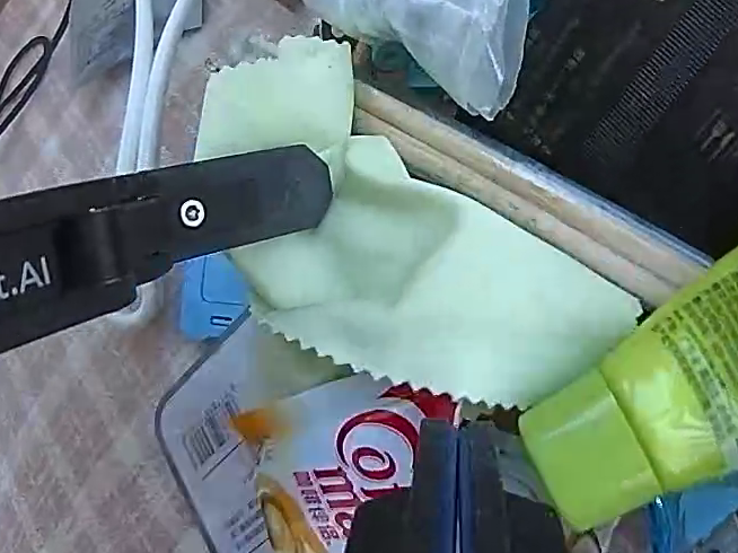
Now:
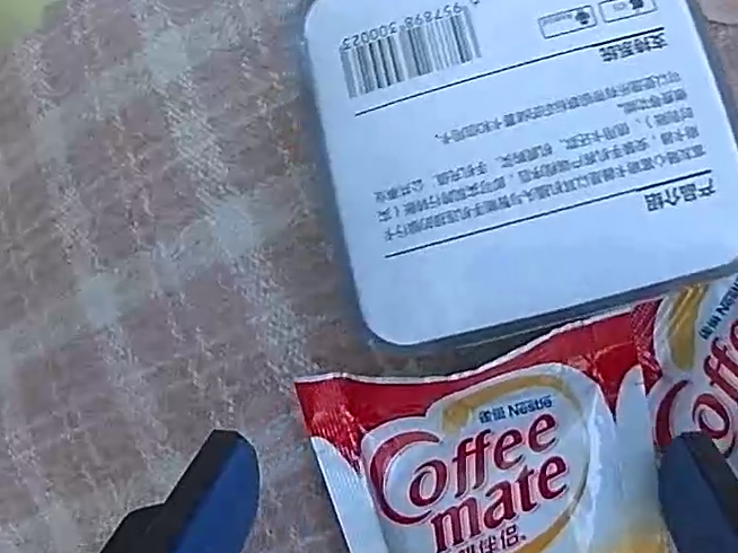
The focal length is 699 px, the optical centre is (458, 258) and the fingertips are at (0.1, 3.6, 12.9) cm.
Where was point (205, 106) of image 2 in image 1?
[158, 475]
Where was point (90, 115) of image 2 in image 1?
[101, 493]
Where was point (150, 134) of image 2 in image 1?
[136, 500]
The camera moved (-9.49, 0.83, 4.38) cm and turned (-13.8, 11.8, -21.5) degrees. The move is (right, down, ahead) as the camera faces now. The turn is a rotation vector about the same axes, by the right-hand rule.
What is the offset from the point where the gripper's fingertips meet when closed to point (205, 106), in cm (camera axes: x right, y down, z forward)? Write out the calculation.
Same point in image 1: (158, 475)
Lens distortion: too large to triangulate
Estimated depth ≈ 14.4 cm
Right of the camera ≈ -5.6 cm
Down from the camera ≈ -3.3 cm
Offset = (right, down, depth) − fingertips = (-5.6, -3.3, 14.4) − (0.1, 3.6, 12.9) = (-5.7, -6.9, 1.5) cm
Would closing now pinch that exact spot? no
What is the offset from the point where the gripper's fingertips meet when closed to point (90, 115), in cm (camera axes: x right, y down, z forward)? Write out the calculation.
Same point in image 1: (101, 493)
Lens distortion: too large to triangulate
Estimated depth ≈ 14.9 cm
Right of the camera ≈ -8.9 cm
Down from the camera ≈ -3.4 cm
Offset = (right, down, depth) − fingertips = (-8.9, -3.4, 14.9) − (0.1, 3.6, 12.9) = (-9.0, -7.0, 2.0) cm
Would closing now pinch that exact spot? no
